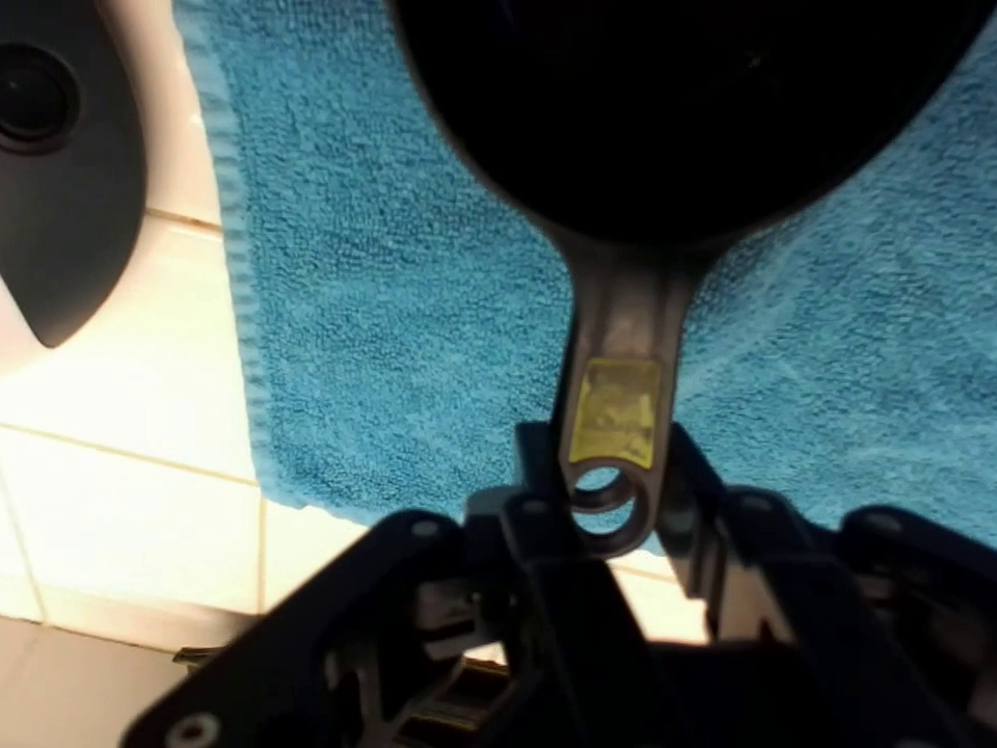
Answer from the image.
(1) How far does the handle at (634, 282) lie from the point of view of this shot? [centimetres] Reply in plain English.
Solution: Seen from the camera, the handle at (634, 282) lies at a depth of 14.4 cm.
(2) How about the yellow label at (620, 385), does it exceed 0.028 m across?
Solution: No.
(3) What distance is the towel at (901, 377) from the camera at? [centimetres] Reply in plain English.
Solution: The towel at (901, 377) sits 21.8 cm from the camera.
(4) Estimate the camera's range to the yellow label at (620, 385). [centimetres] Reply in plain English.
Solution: Looking through the camera, the yellow label at (620, 385) is about 15.0 cm away.
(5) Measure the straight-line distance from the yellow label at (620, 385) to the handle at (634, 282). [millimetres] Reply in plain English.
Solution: Measured in 3D, the distance from the yellow label at (620, 385) to the handle at (634, 282) is 21 mm.
